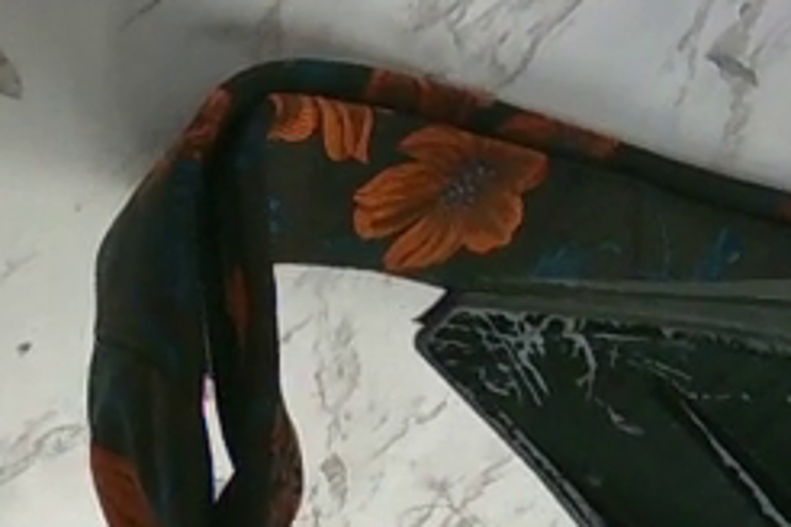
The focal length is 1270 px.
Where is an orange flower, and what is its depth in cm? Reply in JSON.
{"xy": [448, 200], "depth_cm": 23.3}
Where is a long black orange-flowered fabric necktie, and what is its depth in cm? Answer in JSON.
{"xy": [319, 162], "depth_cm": 21.0}
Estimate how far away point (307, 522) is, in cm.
28.8
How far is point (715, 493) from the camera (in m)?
0.19
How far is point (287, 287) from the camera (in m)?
0.24
